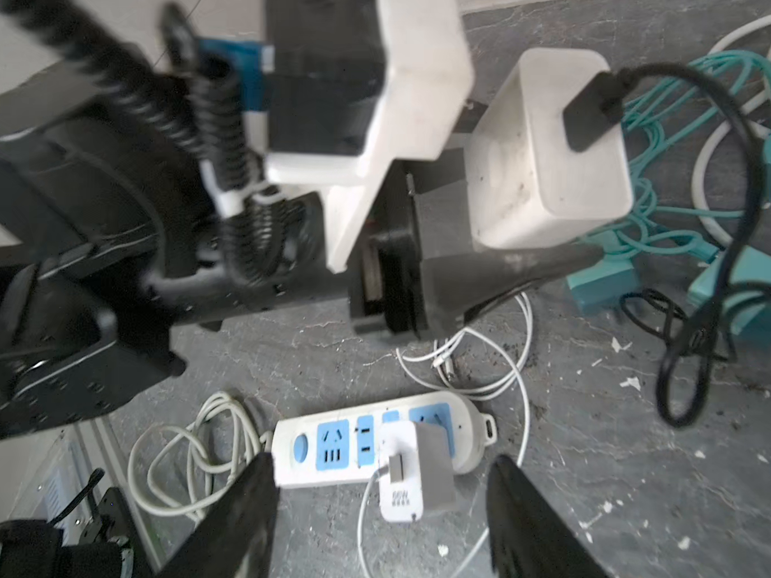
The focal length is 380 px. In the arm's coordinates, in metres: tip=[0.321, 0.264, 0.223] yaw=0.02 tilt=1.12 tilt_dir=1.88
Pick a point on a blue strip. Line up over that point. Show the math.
Blue strip: at (328, 439)
Going straight down, the gripper lands at: (540, 495)
Offset right in the picture ≈ -0.158 m
Offset up in the picture ≈ 0.041 m
Picture right, in the arm's axes = (cos(yaw), sin(yaw)) = (cos(0.02), sin(0.02)) = (1.000, 0.020)
Picture up, in the arm's axes = (-sin(yaw), cos(yaw)) = (-0.020, 1.000)
Move = offset right × picture right + offset up × picture up = -0.158 × (1.000, 0.020) + 0.041 × (-0.020, 1.000) = (-0.159, 0.038) m
Goal = tip + move = (0.321, 0.264) + (-0.159, 0.038) = (0.162, 0.302) m
Distance to move = √((-0.159)² + 0.038²) = 0.163 m
Lined up before the move (within 0.02 m)? 0.163 ≥ 0.02, so no
